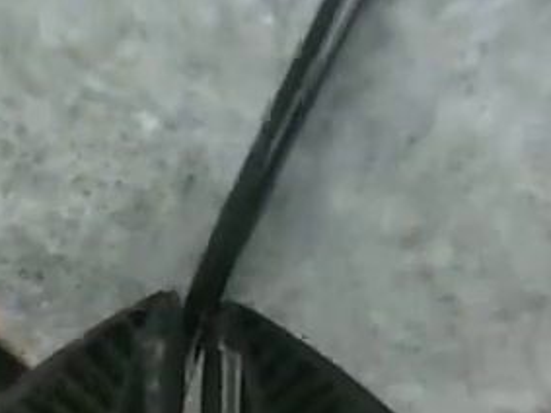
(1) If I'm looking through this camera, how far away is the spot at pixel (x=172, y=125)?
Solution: 125 mm
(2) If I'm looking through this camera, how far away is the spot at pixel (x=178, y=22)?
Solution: 118 mm
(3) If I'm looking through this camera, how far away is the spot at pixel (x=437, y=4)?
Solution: 111 mm
